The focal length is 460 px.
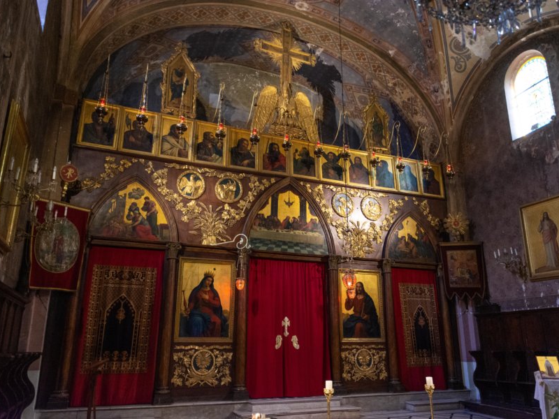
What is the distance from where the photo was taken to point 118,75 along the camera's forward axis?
12.4 metres

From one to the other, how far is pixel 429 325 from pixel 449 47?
766cm

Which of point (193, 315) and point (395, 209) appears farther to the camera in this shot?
point (395, 209)

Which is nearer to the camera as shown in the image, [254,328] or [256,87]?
[254,328]

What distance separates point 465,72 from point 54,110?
1069cm

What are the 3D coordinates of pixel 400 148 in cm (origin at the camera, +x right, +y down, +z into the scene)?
(378, -191, 1441)

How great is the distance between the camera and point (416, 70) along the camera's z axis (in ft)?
44.6

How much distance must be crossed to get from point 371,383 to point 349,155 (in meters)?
5.68

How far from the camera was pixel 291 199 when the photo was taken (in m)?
12.0

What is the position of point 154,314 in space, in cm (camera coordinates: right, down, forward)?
(-268, 226, 999)

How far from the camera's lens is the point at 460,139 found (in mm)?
13725

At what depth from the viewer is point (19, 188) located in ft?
19.0

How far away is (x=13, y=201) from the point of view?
6613 mm

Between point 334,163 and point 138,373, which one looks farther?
point 334,163

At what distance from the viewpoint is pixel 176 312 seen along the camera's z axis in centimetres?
1013

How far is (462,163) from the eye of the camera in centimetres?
1372

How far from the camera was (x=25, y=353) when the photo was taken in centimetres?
614

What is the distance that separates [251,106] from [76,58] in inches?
199

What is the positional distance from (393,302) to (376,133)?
16.3 feet

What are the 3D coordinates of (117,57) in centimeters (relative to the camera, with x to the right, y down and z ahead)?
(-418, -391, 1195)

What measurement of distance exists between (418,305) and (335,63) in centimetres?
749
